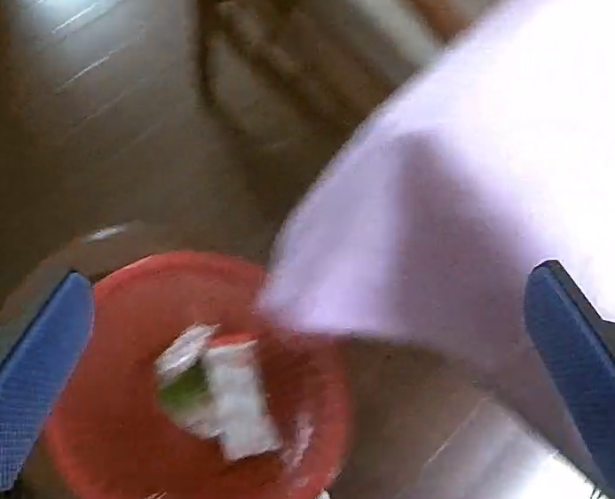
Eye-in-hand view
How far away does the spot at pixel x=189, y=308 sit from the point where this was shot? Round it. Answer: Around 42 cm
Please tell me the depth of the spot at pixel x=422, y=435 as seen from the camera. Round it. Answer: Around 92 cm
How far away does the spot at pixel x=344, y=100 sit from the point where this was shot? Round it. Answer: Around 62 cm
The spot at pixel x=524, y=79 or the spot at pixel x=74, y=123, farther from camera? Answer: The spot at pixel x=74, y=123
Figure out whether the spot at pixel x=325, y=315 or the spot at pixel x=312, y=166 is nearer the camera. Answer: The spot at pixel x=325, y=315
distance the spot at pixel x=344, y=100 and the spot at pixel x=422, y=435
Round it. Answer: Around 62 cm
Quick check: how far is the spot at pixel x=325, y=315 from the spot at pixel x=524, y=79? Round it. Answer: Around 14 cm
